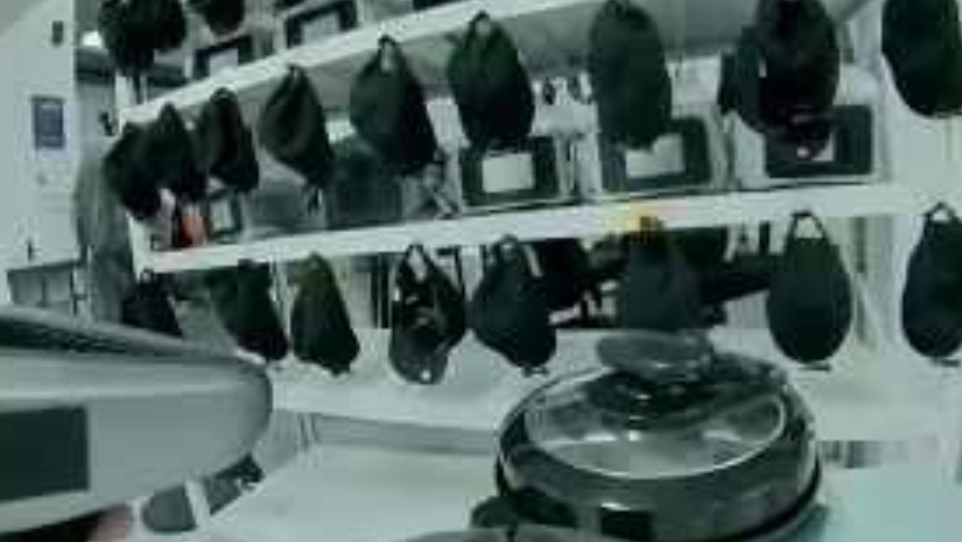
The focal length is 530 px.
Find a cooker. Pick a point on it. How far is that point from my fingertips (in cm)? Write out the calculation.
Where the fingertips would meet: at (479, 517), depth ≈ 10.7 cm
Cooker: at (662, 449), depth ≈ 33.7 cm
Forward = object depth - fingertip depth = 33.7 - 10.7 = 23.0 cm
Right of the fingertips ≈ 10.8 cm
Down from the fingertips ≈ 6.8 cm
Distance = √(forward² + right² + down²) = √(23.0² + 10.8² + 6.8²) = 26.3 cm
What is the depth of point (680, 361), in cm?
37.8
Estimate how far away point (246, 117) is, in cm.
128.4
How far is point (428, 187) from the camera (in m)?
1.24
